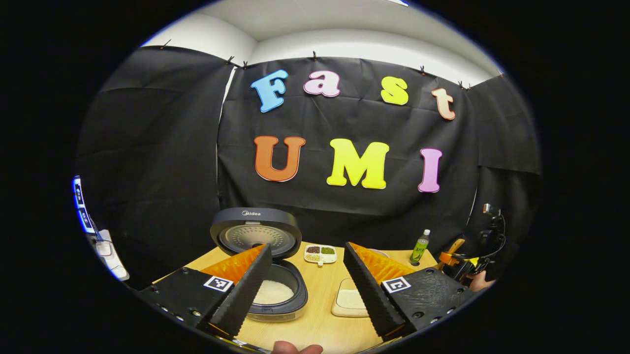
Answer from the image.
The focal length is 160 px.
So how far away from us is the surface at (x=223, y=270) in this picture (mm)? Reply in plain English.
The distance between the lens and the surface at (x=223, y=270) is 80 millimetres.
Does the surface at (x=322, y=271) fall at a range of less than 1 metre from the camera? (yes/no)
Yes.
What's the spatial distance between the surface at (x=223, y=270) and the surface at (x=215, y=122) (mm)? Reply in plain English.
The straight-line distance between the surface at (x=223, y=270) and the surface at (x=215, y=122) is 1071 millimetres.
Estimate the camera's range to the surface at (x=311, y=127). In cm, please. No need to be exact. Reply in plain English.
From the viewpoint of this photo, the surface at (x=311, y=127) is 83 centimetres away.
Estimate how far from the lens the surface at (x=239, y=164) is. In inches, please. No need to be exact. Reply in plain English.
The surface at (x=239, y=164) is at a depth of 35 inches.
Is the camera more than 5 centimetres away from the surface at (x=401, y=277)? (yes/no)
Yes.
